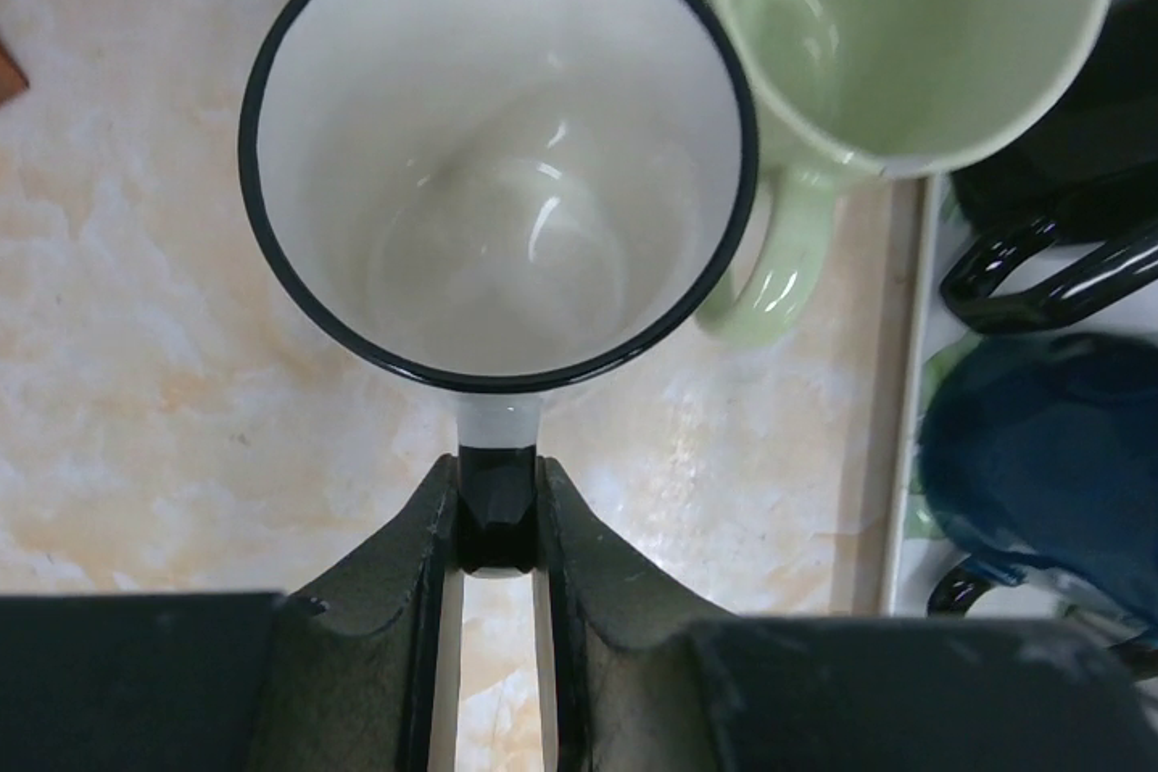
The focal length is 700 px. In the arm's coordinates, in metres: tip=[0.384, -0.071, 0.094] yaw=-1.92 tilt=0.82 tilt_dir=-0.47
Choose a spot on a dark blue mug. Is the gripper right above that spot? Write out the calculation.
Dark blue mug: pixel (1044, 432)
Spot straight below the gripper: (499, 475)
Error right in the image ≈ 0.160 m
Error up in the image ≈ 0.004 m
Image right, in the arm's axes = (cos(yaw), sin(yaw)) = (cos(-1.92), sin(-1.92)) = (-0.342, -0.940)
Image up, in the arm's axes = (-sin(yaw), cos(yaw)) = (0.940, -0.342)
Move = error right * image right + error up * image up = 0.160 * (-0.342, -0.940) + 0.004 * (0.940, -0.342) = (-0.051, -0.152) m
New position = tip + move = (0.384, -0.071) + (-0.051, -0.152) = (0.333, -0.223) m
Length of the move = sqrt((-0.051)^2 + (-0.152)^2) = 0.160 m
Lined up (within 0.02 m)? 0.160 >= 0.02, so no
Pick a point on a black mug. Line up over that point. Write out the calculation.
Black mug: pixel (1073, 184)
Spot straight below the gripper: (499, 475)
Error right in the image ≈ 0.166 m
Error up in the image ≈ 0.074 m
Image right, in the arm's axes = (cos(yaw), sin(yaw)) = (cos(-1.92), sin(-1.92)) = (-0.342, -0.940)
Image up, in the arm's axes = (-sin(yaw), cos(yaw)) = (0.940, -0.342)
Move = error right * image right + error up * image up = 0.166 * (-0.342, -0.940) + 0.074 * (0.940, -0.342) = (0.013, -0.181) m
New position = tip + move = (0.384, -0.071) + (0.013, -0.181) = (0.397, -0.252) m
Length of the move = sqrt(0.013^2 + (-0.181)^2) = 0.181 m
Lined up before moving (within 0.02 m)? 0.181 >= 0.02, so no
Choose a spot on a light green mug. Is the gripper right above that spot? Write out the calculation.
Light green mug: pixel (902, 83)
Spot straight below the gripper: (499, 475)
Error right in the image ≈ 0.113 m
Error up in the image ≈ 0.099 m
Image right, in the arm's axes = (cos(yaw), sin(yaw)) = (cos(-1.92), sin(-1.92)) = (-0.342, -0.940)
Image up, in the arm's axes = (-sin(yaw), cos(yaw)) = (0.940, -0.342)
Move = error right * image right + error up * image up = 0.113 * (-0.342, -0.940) + 0.099 * (0.940, -0.342) = (0.054, -0.140) m
New position = tip + move = (0.384, -0.071) + (0.054, -0.140) = (0.438, -0.211) m
Length of the move = sqrt(0.054^2 + (-0.140)^2) = 0.150 m
Lined up (within 0.02 m)? 0.150 >= 0.02, so no
